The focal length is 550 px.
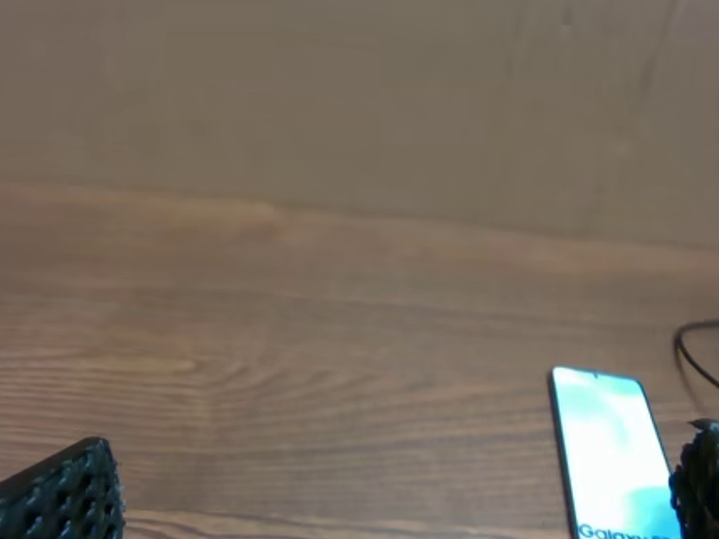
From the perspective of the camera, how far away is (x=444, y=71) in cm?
54.5

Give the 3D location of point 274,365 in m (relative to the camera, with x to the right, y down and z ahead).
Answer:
(-0.066, 0.075, 0.430)

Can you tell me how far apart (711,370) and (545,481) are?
221mm

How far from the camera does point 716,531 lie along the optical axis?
0.08 meters

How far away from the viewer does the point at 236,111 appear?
22.47 inches

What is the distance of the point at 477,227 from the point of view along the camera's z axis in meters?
0.63

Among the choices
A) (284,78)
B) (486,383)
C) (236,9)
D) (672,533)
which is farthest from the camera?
(284,78)

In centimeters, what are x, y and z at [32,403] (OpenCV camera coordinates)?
(-22.4, 9.2, 38.1)

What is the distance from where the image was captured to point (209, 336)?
0.45m

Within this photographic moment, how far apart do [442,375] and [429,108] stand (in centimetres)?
28.3

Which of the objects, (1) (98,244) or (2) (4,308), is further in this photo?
(1) (98,244)

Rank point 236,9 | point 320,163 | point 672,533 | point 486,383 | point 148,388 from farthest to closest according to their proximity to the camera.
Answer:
point 320,163, point 236,9, point 486,383, point 148,388, point 672,533

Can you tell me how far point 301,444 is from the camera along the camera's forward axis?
0.37 meters

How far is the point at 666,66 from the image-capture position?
0.54 metres

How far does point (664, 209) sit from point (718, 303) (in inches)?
5.05

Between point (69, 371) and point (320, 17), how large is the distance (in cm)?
37.7

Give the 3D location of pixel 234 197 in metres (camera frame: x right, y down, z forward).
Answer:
(-0.141, -0.082, 0.625)

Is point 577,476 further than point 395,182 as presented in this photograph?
No

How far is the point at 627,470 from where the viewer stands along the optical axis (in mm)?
366

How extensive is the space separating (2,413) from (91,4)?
373 millimetres

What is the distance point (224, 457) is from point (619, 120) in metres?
0.51

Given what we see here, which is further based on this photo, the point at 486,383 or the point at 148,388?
the point at 486,383

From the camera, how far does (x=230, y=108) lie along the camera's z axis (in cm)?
57.0
